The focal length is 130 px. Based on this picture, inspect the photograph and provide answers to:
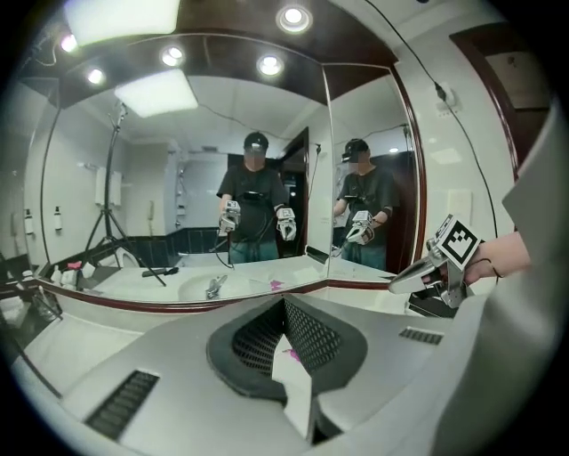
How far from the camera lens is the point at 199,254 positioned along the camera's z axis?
7.319 feet

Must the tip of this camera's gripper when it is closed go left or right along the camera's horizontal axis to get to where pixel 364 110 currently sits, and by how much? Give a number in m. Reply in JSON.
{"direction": "right", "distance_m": 0.495}

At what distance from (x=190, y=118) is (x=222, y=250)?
82.30 inches

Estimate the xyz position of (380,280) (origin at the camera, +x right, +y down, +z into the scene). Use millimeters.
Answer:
(404, 227, 447)

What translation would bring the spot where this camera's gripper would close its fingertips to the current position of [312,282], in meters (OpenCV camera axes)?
(0.111, 0.166, 0.370)

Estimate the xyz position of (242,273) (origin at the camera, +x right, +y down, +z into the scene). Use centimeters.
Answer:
(-25.0, 31.2, 81.0)

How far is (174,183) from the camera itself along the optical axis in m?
1.647

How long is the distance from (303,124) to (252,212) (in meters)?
0.994

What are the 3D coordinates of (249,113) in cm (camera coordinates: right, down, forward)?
(-31.3, -109.8, 107.3)

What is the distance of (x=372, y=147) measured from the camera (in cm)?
62.3

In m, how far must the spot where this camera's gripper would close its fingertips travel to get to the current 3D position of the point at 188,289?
0.735

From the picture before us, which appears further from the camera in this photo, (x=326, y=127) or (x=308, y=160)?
(x=308, y=160)

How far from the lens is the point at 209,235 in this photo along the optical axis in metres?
2.274

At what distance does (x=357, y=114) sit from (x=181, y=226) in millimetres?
2652

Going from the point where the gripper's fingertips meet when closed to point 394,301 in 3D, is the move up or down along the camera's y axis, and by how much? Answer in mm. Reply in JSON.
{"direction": "down", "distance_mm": 245}

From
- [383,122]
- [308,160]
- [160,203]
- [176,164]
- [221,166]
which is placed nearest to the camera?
[383,122]

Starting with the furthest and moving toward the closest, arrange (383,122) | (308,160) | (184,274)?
(308,160) → (184,274) → (383,122)

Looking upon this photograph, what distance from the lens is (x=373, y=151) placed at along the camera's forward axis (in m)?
0.625

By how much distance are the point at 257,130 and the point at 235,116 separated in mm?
334

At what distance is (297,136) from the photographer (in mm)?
1231

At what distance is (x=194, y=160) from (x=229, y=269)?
203.9 centimetres

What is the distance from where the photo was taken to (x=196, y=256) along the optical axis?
211.2cm

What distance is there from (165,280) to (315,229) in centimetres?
110.2

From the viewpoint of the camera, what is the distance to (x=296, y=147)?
126.6cm

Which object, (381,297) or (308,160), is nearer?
(381,297)

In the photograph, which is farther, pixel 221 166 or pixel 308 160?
pixel 221 166

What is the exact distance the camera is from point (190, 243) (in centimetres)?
213.6
